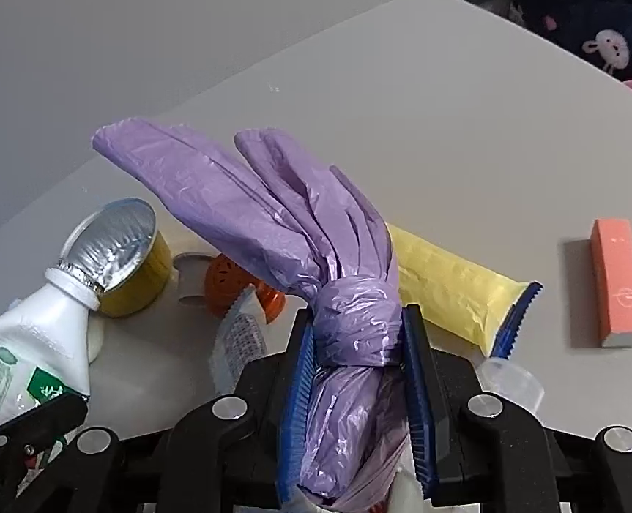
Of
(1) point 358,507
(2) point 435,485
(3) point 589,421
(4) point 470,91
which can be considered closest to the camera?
(2) point 435,485

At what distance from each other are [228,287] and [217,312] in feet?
0.056

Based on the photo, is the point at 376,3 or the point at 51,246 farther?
the point at 376,3

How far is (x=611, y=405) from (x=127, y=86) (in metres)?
0.427

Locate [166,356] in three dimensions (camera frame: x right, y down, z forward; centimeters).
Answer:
(-8.8, 6.0, 25.2)

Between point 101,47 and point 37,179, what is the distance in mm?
147

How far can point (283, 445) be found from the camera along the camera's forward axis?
0.249 ft

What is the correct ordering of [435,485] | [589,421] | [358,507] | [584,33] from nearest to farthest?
[435,485], [358,507], [589,421], [584,33]

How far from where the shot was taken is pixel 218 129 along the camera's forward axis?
359 mm

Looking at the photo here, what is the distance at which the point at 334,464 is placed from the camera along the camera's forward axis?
0.103 metres

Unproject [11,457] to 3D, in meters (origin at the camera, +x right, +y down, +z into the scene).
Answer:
(-0.127, 0.086, 0.141)

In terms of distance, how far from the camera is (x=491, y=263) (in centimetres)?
22.6

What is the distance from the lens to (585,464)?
6.6cm

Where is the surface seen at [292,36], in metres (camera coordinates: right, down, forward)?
(-0.026, -0.213, 0.400)

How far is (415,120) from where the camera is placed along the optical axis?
30.0 cm

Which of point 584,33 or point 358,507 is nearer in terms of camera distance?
point 358,507

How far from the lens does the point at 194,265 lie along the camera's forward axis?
0.248 metres

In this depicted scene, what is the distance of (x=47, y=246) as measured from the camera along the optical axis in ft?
1.127

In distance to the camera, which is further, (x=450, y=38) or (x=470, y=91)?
(x=450, y=38)

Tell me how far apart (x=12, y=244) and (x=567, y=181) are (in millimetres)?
465

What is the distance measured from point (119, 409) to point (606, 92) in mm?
393

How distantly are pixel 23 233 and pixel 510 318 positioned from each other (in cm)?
41.5

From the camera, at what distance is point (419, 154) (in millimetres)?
282
